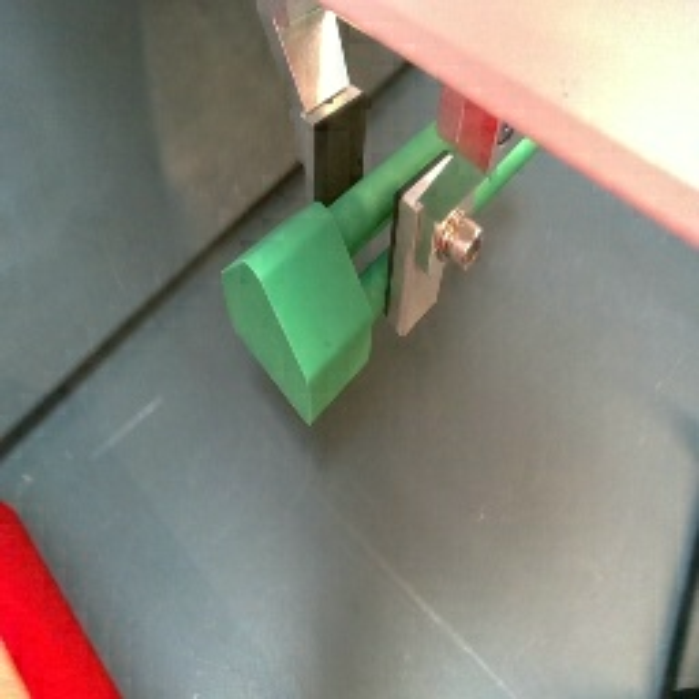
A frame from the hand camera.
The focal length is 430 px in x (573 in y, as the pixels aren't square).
[request] what is distance of the spot at (113,124) to the camera
[reply] Roughly 6.7 inches.
[request] what is distance of the spot at (498,225) to the camera
[reply] Roughly 8.4 inches.
[request] what is distance of the spot at (140,449) to the camera
[reply] Roughly 6.3 inches.
[request] what is distance of the spot at (438,460) to the camera
[reply] Roughly 6.3 inches.
[request] what is distance of the spot at (268,670) to the camera
[reply] Roughly 5.1 inches.
[request] what is distance of the spot at (457,47) to the camera
[reply] Roughly 2.7 inches.
[request] Please compute the straight-line distance between the spot at (107,151) and the spot at (457,47).
[reply] About 6.0 inches, straight-line.
[request] camera to the spot at (107,151) distance pls
[reply] The spot at (107,151) sits about 6.6 inches away.
